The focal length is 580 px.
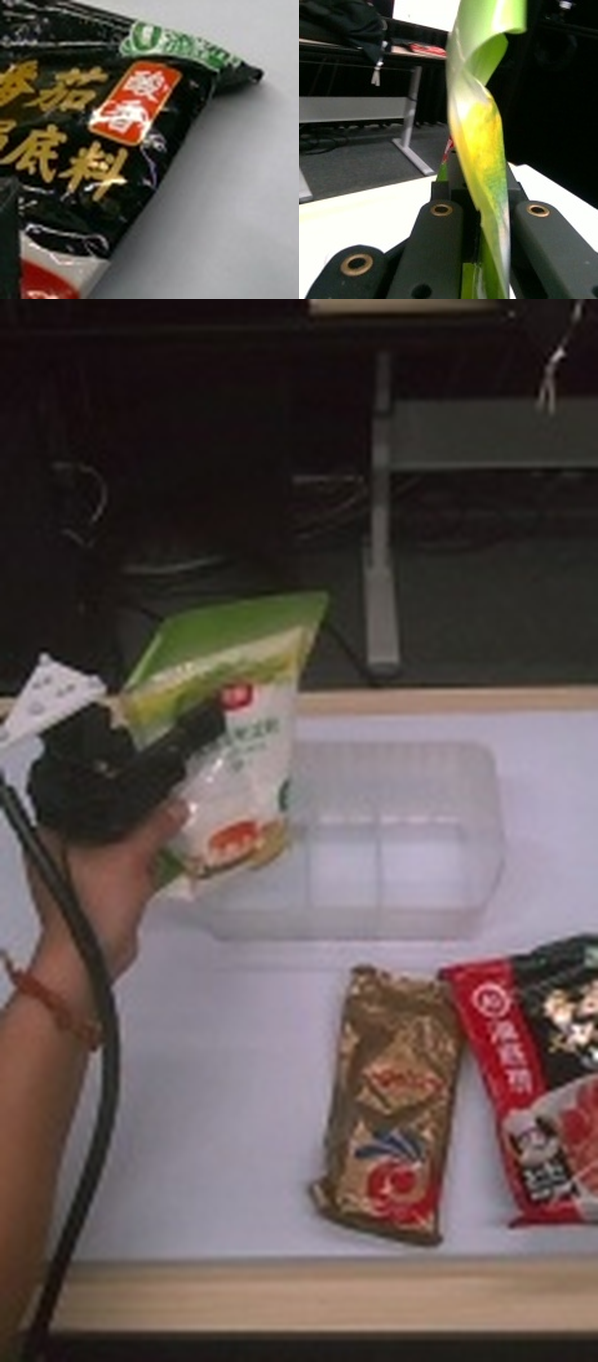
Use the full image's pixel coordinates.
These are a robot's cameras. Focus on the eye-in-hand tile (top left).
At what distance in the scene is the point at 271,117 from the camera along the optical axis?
0.700ft

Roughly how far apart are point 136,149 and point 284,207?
5.4 cm

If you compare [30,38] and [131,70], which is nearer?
[131,70]

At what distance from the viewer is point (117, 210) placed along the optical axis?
6.04 inches

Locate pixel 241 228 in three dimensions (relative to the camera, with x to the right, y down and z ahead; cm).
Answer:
(2.9, 2.5, 17.9)

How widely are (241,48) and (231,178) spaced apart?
7.3cm

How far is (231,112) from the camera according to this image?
0.709ft

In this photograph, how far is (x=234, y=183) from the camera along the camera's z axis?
192mm

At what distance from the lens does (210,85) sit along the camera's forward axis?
0.614ft

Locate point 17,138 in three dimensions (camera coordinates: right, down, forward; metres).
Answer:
(-0.040, -0.003, 0.173)

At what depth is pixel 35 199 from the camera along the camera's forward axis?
0.512 ft

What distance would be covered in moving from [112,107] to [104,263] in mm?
53

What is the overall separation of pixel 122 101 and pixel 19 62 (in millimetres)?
51

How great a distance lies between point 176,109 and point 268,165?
0.043 meters

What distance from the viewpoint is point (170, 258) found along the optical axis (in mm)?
172

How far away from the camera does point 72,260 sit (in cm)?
14.0

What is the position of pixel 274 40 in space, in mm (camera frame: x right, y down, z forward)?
(52, -46, 247)

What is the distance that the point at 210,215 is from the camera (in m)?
0.183

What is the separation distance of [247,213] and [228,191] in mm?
10
